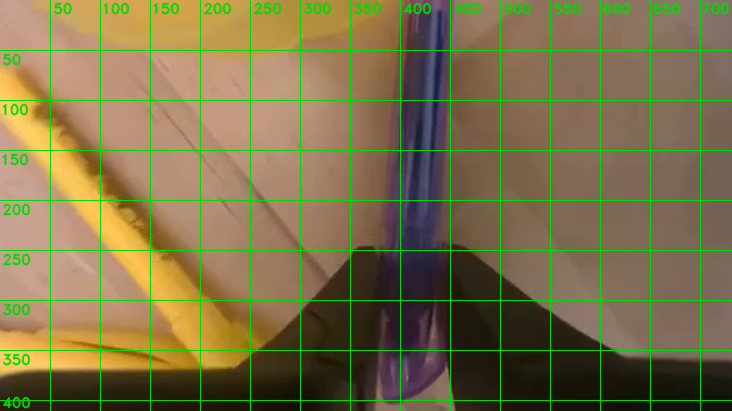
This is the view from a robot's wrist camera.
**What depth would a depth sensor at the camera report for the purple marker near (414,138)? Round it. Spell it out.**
ten centimetres

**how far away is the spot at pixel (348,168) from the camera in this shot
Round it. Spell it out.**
eleven centimetres

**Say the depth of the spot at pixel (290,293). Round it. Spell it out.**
twelve centimetres

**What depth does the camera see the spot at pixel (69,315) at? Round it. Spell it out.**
thirteen centimetres

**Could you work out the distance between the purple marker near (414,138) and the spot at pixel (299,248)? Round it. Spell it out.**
four centimetres

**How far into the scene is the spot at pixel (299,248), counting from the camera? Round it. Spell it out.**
twelve centimetres

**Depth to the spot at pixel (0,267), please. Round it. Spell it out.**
thirteen centimetres

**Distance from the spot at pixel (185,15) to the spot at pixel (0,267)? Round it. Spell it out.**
nine centimetres

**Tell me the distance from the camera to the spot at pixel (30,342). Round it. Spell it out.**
thirteen centimetres

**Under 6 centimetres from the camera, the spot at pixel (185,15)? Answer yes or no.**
no

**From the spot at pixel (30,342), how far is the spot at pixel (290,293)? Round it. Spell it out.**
seven centimetres

